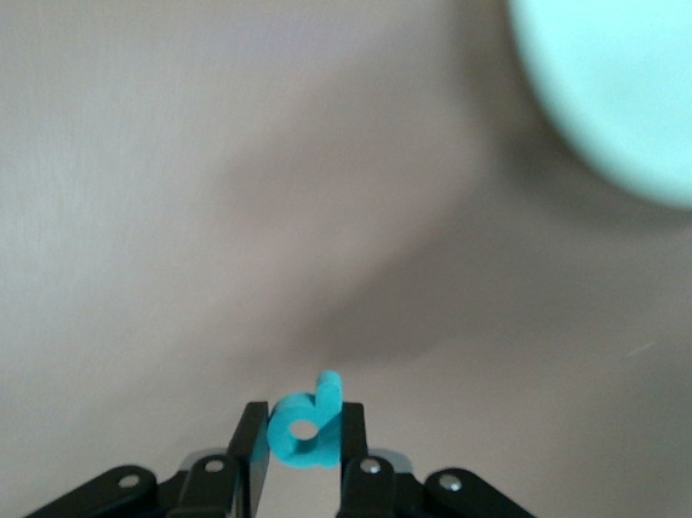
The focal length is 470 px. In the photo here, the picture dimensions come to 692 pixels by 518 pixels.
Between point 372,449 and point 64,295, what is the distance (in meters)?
0.153

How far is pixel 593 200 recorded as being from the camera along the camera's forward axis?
0.211 meters

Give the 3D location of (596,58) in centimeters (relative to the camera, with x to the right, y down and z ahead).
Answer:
(10.2, -8.1, 19.1)

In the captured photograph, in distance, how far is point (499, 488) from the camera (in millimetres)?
239

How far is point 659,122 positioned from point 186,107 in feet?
0.644

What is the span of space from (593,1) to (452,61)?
0.196 feet

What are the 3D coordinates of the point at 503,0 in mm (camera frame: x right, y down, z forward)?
(63, -103, 187)

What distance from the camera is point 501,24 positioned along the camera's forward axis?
7.42 inches

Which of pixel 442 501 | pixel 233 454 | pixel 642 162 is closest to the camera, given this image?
pixel 442 501

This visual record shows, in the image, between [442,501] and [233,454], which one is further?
[233,454]

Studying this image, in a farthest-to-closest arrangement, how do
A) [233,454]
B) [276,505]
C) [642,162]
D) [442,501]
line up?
[276,505] → [642,162] → [233,454] → [442,501]

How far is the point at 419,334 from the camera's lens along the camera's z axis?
214 mm

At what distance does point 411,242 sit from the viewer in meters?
0.204

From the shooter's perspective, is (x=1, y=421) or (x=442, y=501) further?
(x=1, y=421)

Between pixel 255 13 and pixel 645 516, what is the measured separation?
316mm

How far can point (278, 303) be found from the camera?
20.2 cm

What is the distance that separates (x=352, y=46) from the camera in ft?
0.602

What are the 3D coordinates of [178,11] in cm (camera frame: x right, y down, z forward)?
(-6.2, -9.3, 17.3)

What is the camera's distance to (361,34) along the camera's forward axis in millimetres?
183

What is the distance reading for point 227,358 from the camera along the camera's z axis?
0.204 metres

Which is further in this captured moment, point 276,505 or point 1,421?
point 276,505

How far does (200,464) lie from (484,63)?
17.7 cm

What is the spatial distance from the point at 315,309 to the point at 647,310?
161mm
